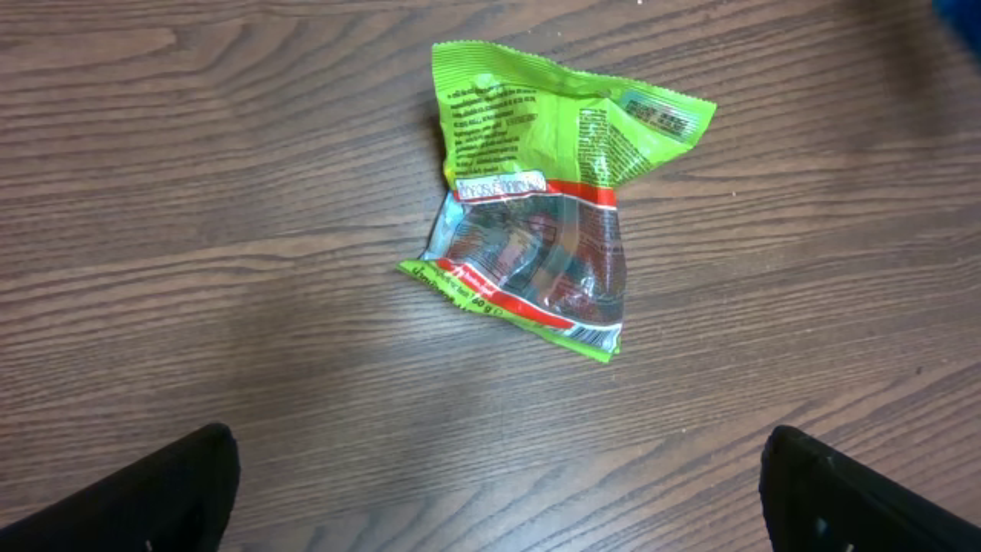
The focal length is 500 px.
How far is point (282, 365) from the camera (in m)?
0.27
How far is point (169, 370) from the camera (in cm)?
26.4
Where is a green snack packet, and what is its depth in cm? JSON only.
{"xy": [557, 131], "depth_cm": 24.7}
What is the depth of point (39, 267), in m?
0.25
